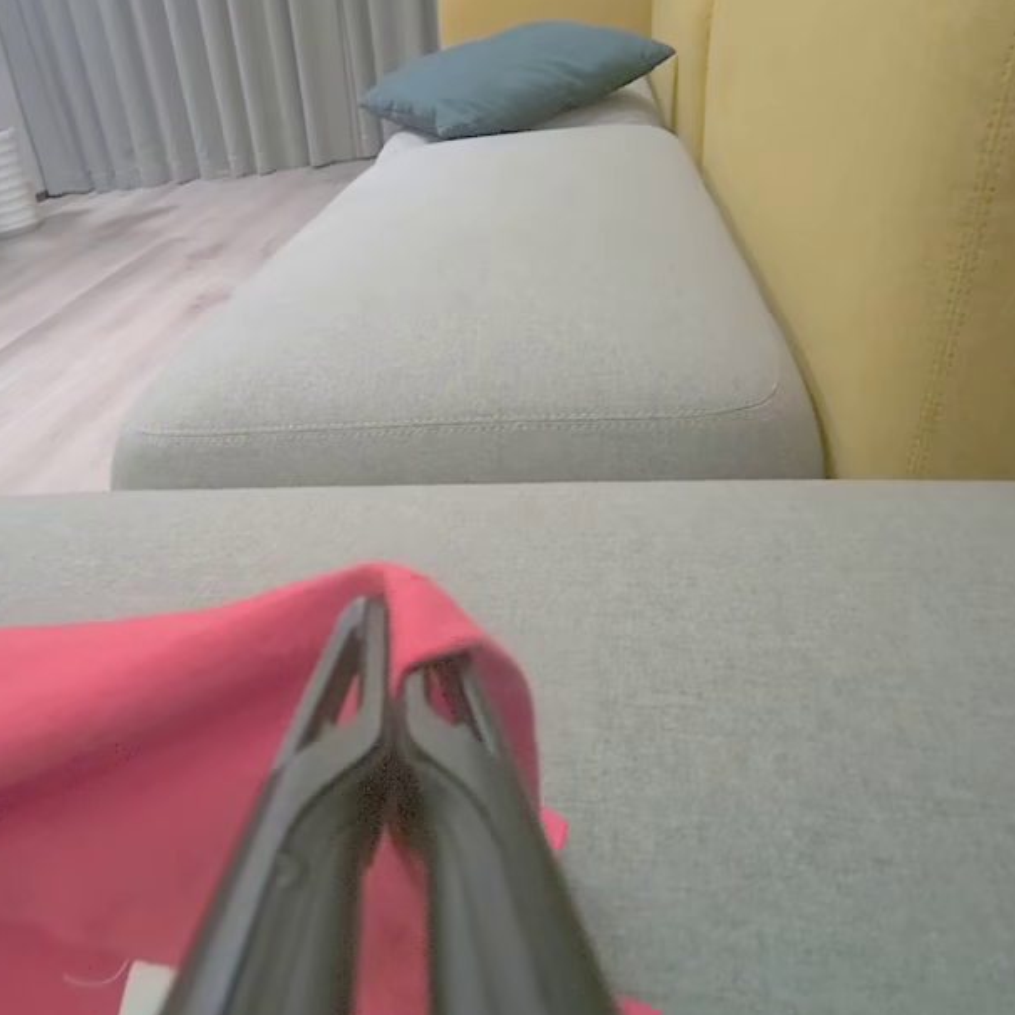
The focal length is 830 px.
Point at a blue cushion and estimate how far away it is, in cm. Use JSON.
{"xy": [498, 82], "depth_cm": 149.4}
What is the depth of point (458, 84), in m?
1.529
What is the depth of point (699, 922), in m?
0.219
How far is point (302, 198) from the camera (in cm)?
304.7
